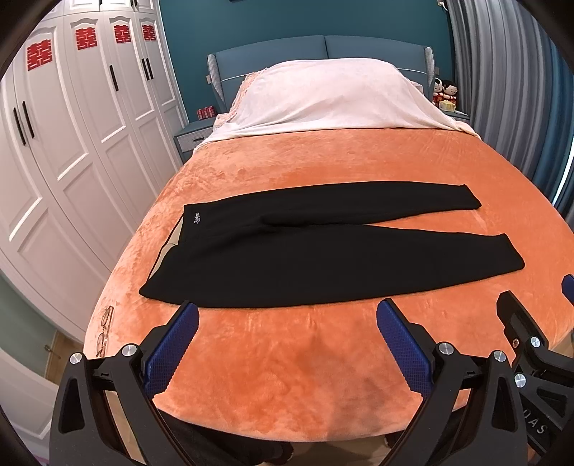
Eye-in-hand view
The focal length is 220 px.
Operator: Between the point at (222,280) and the point at (429,106), which is nearer the lens?
Robot: I'd say the point at (222,280).
Operator: Range to the point at (113,246)?
Robot: I'd estimate 101.5 cm.
Operator: does the point at (413,147) sit closer to the lens than the point at (376,286) does
Write 1 for yes and 0 for no.
Robot: 0
Operator: i need the depth for the point at (361,399)
Robot: Roughly 23.9 cm from the viewpoint.
Operator: Taking depth into account, what's the distance between the point at (429,106) and the point at (331,247)?
Robot: approx 117.4 cm
